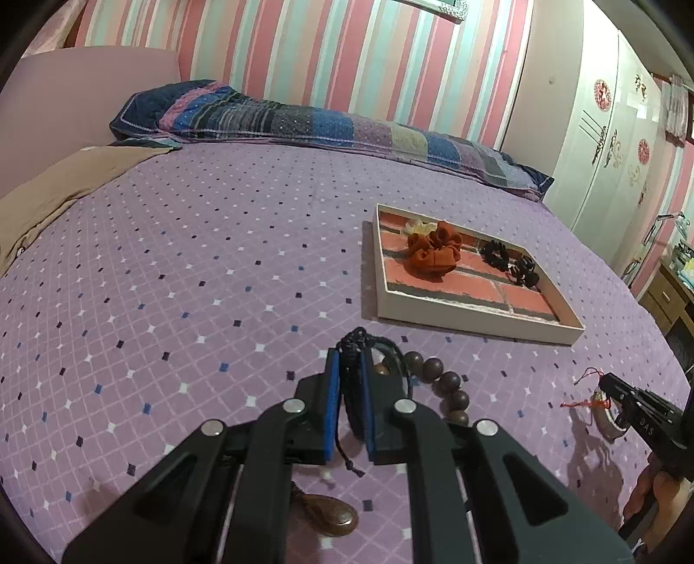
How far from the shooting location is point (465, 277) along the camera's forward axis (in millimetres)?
373

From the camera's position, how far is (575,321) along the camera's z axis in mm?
300

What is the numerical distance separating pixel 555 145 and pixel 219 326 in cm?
173.0

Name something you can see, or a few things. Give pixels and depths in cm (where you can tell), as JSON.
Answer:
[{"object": "brown pendant", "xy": [330, 514]}, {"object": "brown bead bracelet", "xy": [438, 380]}, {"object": "black cord bracelet", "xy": [352, 347]}, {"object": "white wardrobe", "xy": [607, 143]}, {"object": "patchwork pillow", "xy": [304, 122], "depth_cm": 90.0}]

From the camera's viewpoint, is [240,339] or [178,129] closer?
[240,339]

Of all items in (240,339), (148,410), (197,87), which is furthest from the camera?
(197,87)

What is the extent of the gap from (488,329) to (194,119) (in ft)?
3.949

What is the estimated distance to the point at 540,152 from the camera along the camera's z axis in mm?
1143

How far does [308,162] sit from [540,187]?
1.270m

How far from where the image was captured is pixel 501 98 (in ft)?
4.244

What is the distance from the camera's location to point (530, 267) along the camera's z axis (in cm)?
38.5

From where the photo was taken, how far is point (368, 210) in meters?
0.497

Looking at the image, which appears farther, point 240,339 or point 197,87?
point 197,87

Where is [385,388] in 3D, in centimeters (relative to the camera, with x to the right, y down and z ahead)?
(1.3, 3.5, 8.5)

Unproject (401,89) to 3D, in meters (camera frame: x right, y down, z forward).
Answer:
(0.335, -1.206, 1.305)

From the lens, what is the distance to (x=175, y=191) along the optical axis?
43.7 centimetres

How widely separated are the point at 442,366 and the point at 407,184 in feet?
2.045

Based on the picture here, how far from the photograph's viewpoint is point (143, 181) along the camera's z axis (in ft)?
1.497
